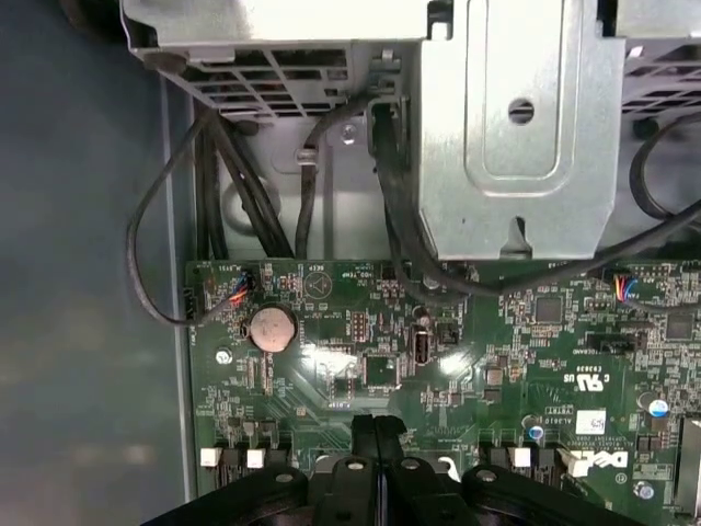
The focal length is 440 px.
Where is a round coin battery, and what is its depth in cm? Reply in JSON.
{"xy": [272, 327], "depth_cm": 19.1}
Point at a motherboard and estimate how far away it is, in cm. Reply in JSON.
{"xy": [460, 363], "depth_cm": 19.7}
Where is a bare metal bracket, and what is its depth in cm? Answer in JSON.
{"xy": [515, 132], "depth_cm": 10.5}
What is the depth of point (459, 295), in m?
0.190
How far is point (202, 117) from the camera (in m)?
0.173
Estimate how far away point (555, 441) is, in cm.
19.9
